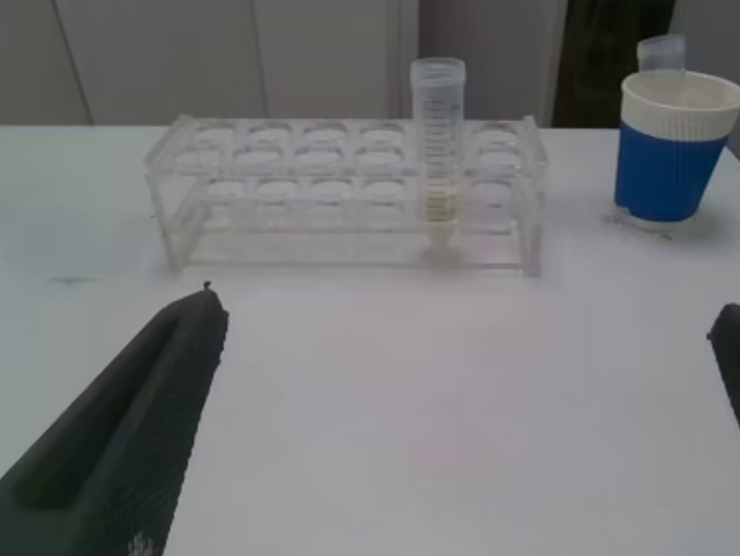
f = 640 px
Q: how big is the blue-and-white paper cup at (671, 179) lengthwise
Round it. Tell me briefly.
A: close to 0.10 m
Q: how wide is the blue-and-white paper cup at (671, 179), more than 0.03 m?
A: yes
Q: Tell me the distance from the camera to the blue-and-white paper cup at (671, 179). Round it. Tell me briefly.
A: Roughly 0.43 m from the viewpoint.
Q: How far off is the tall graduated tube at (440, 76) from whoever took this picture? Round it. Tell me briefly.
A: About 0.36 m.
